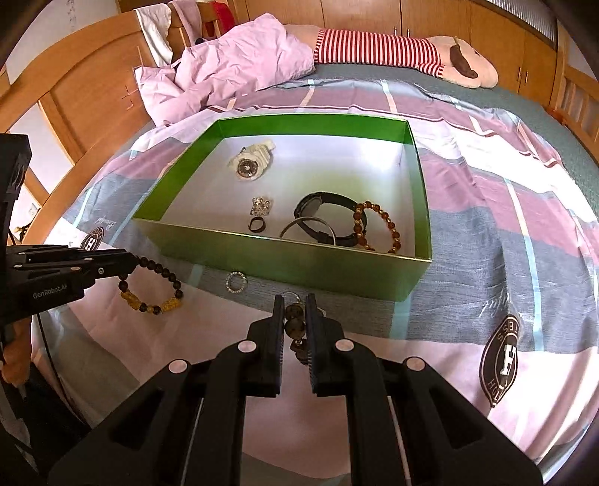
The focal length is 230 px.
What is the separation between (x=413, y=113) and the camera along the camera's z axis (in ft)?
1.285

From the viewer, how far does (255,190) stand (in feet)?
0.978

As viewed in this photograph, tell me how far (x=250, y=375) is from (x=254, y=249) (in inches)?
4.56

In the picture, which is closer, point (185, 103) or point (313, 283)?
point (313, 283)

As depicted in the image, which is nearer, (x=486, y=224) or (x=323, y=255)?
(x=323, y=255)

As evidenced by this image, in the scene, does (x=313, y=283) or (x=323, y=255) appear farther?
(x=313, y=283)

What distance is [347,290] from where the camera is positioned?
0.632 ft

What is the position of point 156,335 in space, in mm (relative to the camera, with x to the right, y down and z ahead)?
(-147, 97, 197)

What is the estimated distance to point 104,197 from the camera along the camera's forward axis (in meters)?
0.372

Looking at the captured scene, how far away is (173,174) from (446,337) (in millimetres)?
343

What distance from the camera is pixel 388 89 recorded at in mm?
480

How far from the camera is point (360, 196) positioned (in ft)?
0.870

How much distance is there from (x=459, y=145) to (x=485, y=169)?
0.064 meters

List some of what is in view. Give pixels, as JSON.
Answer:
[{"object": "striped plush toy", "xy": [392, 55]}, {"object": "brown wooden bead bracelet", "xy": [292, 325]}]

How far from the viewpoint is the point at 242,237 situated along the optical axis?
0.535ft

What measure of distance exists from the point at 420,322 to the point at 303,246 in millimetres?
126

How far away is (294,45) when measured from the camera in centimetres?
51.7

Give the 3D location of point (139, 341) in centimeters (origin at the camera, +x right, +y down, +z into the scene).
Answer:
(-17.3, 10.8, 19.4)
